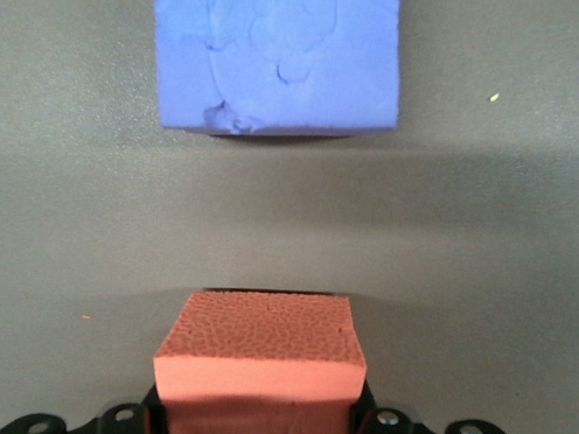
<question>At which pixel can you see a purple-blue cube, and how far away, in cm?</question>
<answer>(277, 32), 10.9 centimetres</answer>
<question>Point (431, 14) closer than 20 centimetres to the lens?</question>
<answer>yes</answer>
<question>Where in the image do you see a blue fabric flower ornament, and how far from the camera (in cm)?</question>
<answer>I don't see a blue fabric flower ornament.</answer>
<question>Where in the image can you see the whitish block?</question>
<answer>No whitish block in view, so I can't say.</answer>
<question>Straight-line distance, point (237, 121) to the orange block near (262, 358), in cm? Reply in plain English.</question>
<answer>Approximately 6.3 centimetres.</answer>
